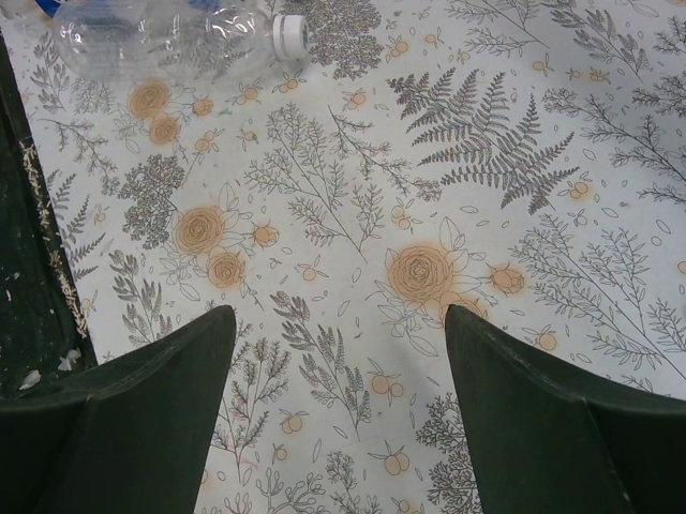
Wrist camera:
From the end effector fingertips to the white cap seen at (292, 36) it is 0.25m.
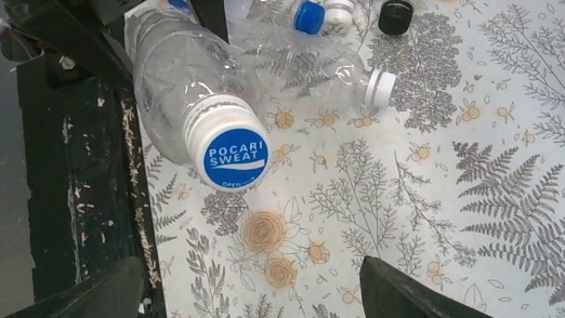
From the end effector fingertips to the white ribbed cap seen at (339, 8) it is 0.36m.
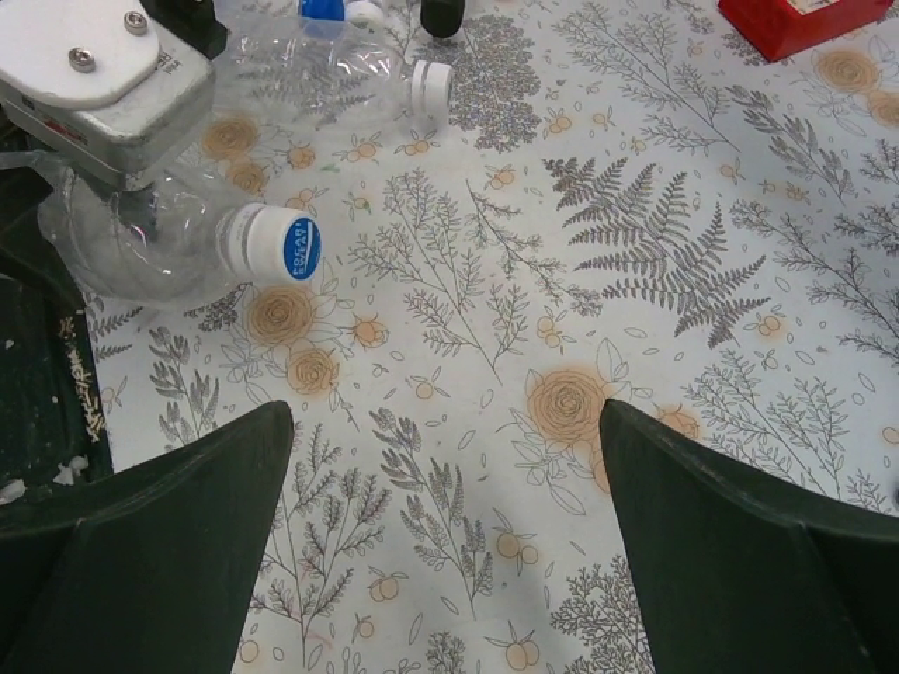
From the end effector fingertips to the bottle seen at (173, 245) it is 0.14m.
